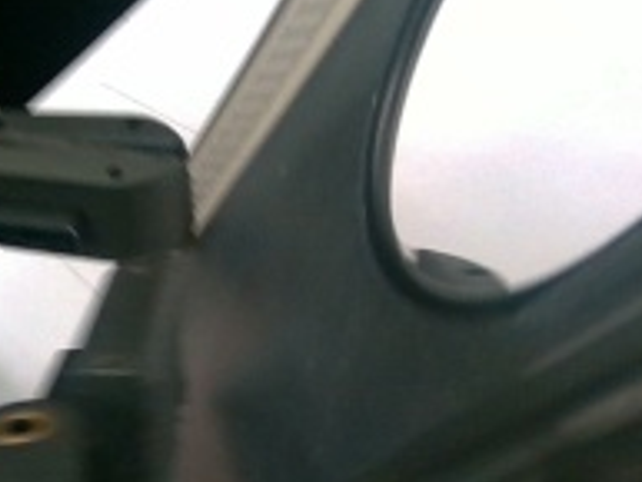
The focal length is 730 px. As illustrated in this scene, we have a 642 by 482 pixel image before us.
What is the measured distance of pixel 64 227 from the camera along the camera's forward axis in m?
0.13

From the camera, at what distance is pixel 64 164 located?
12.7cm

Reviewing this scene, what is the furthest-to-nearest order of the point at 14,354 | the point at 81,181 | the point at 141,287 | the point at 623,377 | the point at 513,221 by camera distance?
the point at 14,354 → the point at 513,221 → the point at 81,181 → the point at 141,287 → the point at 623,377

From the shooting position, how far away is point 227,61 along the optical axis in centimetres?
39.4

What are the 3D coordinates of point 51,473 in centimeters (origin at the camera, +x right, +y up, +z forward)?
(-2.4, -2.1, 6.1)

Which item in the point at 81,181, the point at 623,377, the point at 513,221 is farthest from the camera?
the point at 513,221

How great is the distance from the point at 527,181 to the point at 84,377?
21.6 centimetres

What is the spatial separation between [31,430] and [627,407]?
0.05 metres

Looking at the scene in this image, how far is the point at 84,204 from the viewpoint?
5.03 inches

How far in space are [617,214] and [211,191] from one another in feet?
0.50

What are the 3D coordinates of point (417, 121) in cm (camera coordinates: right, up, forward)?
(3.8, 4.9, 30.6)

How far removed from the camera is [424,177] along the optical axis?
0.28m

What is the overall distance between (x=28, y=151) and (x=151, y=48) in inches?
13.04

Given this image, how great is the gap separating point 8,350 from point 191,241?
224mm

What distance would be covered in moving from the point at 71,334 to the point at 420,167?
167 mm

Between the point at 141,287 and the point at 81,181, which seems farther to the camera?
the point at 81,181

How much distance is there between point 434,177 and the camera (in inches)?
11.15

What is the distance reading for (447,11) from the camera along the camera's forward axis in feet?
1.12

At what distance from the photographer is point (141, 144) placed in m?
0.13

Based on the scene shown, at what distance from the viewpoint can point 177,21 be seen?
0.45m

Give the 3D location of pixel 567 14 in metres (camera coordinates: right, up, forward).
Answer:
(0.097, 0.090, 0.307)

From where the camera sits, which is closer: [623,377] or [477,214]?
[623,377]

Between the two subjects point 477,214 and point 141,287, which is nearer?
point 141,287
